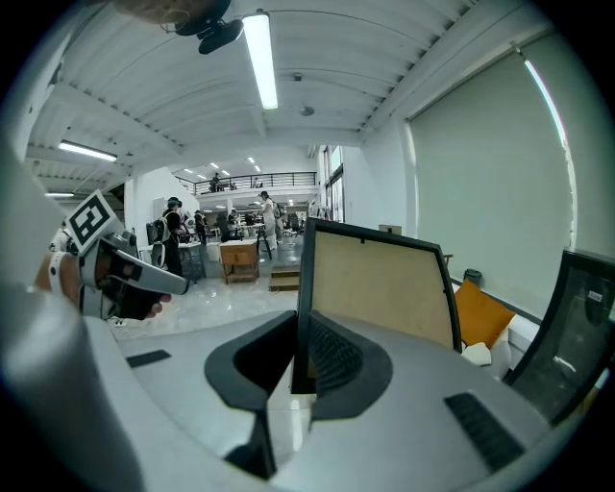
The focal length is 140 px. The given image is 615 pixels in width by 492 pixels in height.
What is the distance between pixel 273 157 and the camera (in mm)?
4639

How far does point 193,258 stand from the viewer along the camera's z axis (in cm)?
255.0

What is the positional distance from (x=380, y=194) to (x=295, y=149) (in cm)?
374.0

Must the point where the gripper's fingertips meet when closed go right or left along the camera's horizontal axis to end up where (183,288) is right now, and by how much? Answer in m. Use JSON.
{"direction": "left", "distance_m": 0.158}

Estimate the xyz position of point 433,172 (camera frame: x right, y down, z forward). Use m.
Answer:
(1.550, -0.851, 1.341)

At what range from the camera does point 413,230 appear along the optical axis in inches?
69.22

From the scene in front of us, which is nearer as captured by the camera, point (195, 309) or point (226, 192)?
point (195, 309)

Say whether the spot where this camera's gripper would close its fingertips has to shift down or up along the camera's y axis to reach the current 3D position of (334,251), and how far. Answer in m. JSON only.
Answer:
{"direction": "up", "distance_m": 0.043}

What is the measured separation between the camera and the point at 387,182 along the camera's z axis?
2054mm

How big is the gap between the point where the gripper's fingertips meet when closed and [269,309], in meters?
1.897

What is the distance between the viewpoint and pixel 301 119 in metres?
2.099

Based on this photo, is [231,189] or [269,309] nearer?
[269,309]

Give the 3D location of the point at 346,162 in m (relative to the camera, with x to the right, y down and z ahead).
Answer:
(1.065, -2.162, 3.615)

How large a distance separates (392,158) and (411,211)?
87.0 cm

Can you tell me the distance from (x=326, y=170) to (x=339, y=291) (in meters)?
5.411

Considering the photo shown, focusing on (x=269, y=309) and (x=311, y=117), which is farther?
(x=311, y=117)

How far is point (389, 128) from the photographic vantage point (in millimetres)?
1704

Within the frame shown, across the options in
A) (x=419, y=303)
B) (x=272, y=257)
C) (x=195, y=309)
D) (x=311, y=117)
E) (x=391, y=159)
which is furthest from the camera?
(x=272, y=257)

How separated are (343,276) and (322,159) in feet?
18.057

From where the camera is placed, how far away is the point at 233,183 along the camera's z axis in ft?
15.393

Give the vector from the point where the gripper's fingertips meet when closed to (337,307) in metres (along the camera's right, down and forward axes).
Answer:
(0.035, 0.007, 0.019)

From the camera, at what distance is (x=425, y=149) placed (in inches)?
54.20

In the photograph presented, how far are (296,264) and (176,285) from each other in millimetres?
2803

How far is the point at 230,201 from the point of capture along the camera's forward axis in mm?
4711

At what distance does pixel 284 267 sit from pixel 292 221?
7.861ft

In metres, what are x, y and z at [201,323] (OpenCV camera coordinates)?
(-1.268, 0.976, 1.367)

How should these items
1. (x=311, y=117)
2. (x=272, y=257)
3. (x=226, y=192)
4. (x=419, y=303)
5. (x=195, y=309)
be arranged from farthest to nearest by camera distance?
(x=226, y=192) → (x=272, y=257) → (x=311, y=117) → (x=195, y=309) → (x=419, y=303)
